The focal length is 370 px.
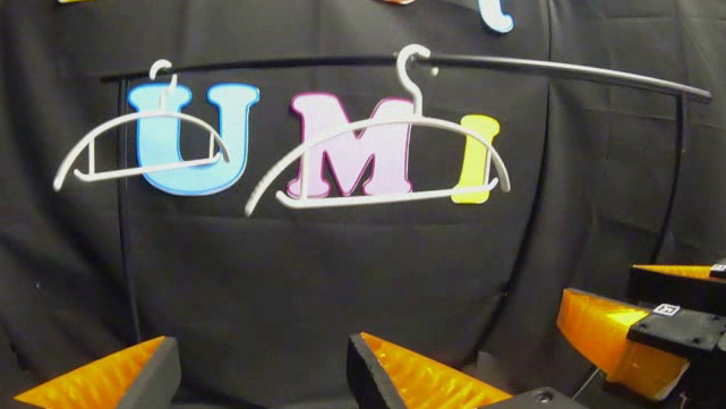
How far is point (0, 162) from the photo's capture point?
0.580 m

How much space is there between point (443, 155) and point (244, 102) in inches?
23.03

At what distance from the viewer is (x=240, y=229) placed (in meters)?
0.882

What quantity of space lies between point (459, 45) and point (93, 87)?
1074mm

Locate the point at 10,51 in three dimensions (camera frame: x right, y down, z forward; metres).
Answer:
(-0.888, -0.453, 0.519)

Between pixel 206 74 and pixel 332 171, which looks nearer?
pixel 206 74

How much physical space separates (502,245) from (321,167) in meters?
0.735

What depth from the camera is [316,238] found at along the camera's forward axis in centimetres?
94.6

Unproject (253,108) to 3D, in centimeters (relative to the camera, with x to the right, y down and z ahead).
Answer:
(-26.4, -27.0, 83.0)

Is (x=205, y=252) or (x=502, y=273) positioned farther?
(x=502, y=273)

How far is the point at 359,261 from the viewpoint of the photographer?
1.006m

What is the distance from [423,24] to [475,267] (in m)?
0.897

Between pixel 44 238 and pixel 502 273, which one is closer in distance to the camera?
pixel 44 238

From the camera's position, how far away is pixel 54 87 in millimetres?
621

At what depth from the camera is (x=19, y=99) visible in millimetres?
575

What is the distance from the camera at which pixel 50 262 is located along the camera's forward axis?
2.338 ft

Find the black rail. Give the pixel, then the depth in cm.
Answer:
(560, 67), 33.9 cm

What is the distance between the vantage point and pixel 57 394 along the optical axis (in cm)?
6.9
